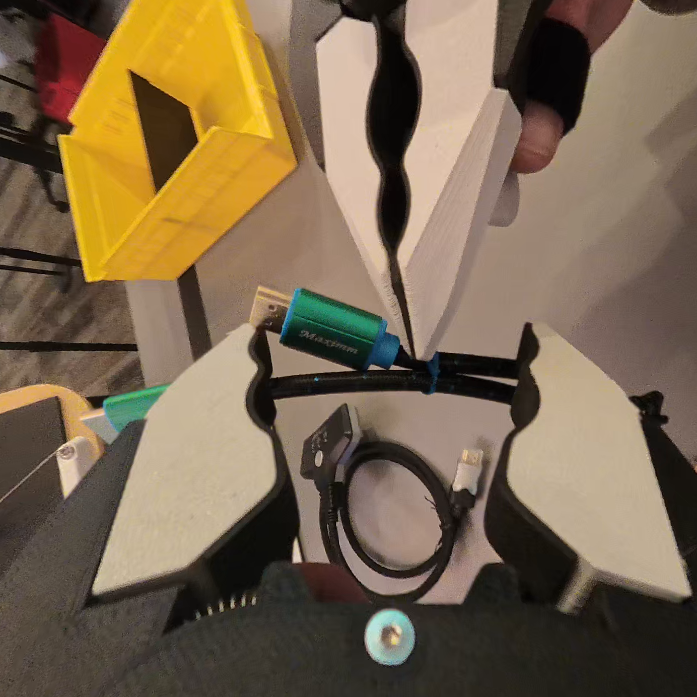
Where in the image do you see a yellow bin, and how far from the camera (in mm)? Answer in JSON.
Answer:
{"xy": [171, 144], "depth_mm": 508}

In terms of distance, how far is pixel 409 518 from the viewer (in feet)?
1.171

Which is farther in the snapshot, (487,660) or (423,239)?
(423,239)

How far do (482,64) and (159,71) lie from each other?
1.830ft

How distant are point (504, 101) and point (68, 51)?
2.953 metres

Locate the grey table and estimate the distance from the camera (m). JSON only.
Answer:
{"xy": [694, 238], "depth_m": 0.225}

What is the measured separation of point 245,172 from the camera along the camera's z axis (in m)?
0.429

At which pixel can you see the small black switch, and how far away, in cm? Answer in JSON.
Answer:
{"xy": [331, 439], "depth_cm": 36.3}

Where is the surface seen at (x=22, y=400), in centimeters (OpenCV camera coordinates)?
(-28.7, 4.7, 40.0)

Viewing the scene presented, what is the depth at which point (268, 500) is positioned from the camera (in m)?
0.071

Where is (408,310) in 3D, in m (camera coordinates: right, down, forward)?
(0.017, -0.010, 0.107)

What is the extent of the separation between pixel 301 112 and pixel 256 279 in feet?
1.213

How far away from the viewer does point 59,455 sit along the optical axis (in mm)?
367

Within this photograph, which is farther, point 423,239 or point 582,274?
point 582,274

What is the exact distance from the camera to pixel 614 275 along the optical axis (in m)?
0.252

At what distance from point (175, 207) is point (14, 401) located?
23.1 cm

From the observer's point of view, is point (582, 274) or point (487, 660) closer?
point (487, 660)

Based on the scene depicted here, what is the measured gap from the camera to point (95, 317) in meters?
2.648

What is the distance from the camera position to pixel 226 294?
53.0 centimetres

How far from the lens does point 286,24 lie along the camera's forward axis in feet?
1.502
